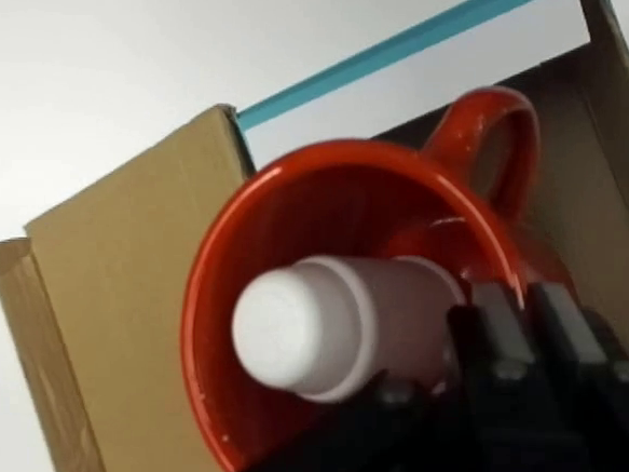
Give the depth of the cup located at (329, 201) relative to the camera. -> 8.3 in
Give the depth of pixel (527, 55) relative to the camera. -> 11.3 in
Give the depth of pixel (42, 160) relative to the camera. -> 21.6 in
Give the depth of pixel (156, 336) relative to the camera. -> 14.7 in
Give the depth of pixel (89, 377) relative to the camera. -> 15.8 in
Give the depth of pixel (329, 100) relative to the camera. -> 12.4 in
